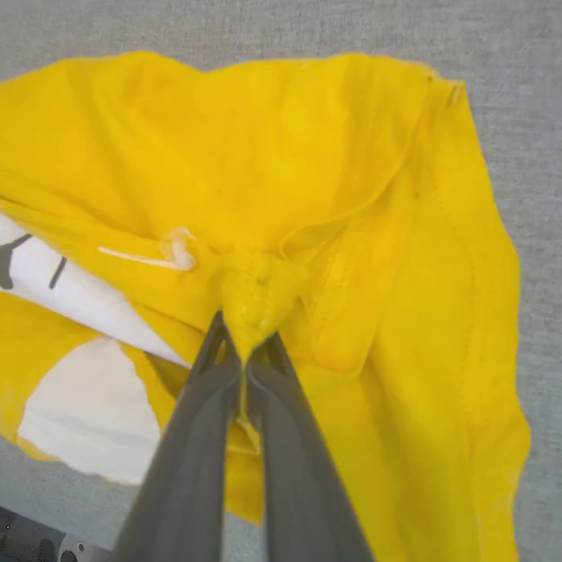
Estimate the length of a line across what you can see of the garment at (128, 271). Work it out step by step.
Physical span ≈ 15.5 cm
Endpoints: (127, 484), (131, 53)
Apparent span = √((131 - 127)² + (484 - 53)²) = 431 px
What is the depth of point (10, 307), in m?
0.159
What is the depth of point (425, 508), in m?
0.106
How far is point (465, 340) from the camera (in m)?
0.109
